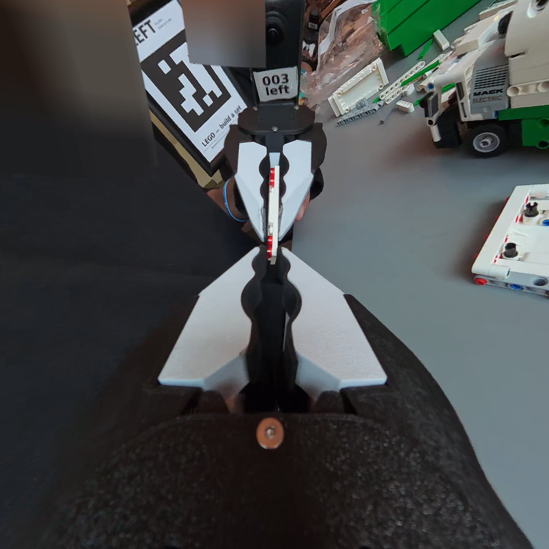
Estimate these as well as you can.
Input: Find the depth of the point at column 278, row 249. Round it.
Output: The depth is 0.13 meters.
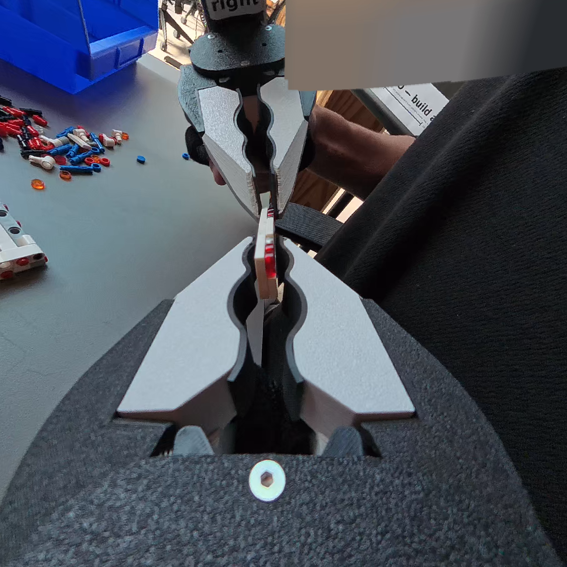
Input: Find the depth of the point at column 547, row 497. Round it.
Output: The depth is 0.13 meters.
